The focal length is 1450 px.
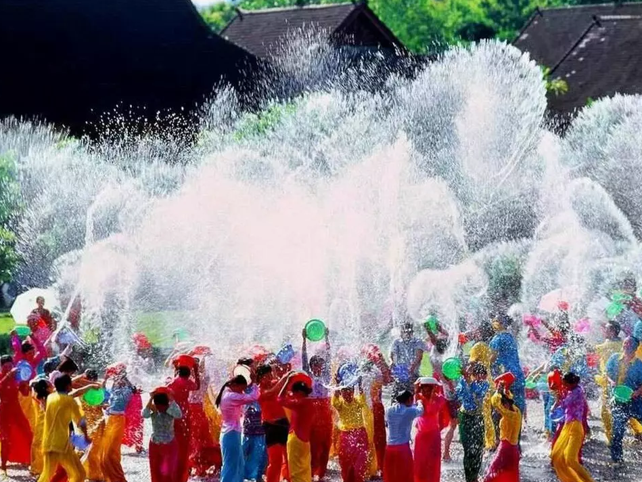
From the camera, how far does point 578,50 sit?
53.1 meters

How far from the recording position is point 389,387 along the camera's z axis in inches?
798

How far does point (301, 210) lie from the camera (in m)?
23.6

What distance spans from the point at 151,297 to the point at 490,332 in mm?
12389

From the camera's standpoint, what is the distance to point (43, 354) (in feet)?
56.6

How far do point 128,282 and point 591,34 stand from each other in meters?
32.8

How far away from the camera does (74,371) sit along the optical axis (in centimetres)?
1462

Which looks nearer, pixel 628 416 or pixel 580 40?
pixel 628 416

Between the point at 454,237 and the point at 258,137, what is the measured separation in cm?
708

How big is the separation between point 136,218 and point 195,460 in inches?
432

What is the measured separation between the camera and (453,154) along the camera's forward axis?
3241 cm

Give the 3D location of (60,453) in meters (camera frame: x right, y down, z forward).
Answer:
(-2.43, 1.99, 13.50)

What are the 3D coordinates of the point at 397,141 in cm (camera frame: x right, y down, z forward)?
(146, -190, 2762)

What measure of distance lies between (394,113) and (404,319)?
14.6 meters

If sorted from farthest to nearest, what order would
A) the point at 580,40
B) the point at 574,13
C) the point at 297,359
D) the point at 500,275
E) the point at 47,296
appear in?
the point at 574,13 > the point at 580,40 > the point at 500,275 > the point at 47,296 > the point at 297,359

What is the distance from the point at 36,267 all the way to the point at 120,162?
5.40 metres

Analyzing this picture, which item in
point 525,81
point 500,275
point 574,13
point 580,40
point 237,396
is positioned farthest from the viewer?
point 574,13

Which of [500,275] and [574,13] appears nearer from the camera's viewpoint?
[500,275]

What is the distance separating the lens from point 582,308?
20.2 meters

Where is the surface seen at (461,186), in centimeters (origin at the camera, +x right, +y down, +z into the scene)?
(305, -118, 3139)

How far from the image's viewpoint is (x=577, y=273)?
23869 mm

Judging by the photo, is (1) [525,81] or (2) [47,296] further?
(1) [525,81]

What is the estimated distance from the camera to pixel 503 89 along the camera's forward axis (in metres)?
30.8
